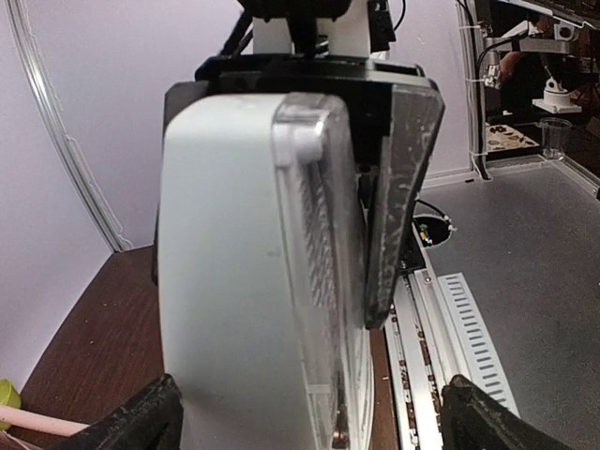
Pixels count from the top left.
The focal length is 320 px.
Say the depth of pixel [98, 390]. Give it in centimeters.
39.5 centimeters
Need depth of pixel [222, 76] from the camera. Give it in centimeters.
12.0 centimeters
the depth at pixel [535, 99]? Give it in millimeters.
953 millimeters
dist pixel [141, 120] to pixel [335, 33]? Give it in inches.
27.4 inches
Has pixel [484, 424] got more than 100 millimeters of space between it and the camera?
no
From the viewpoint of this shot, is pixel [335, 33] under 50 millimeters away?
no
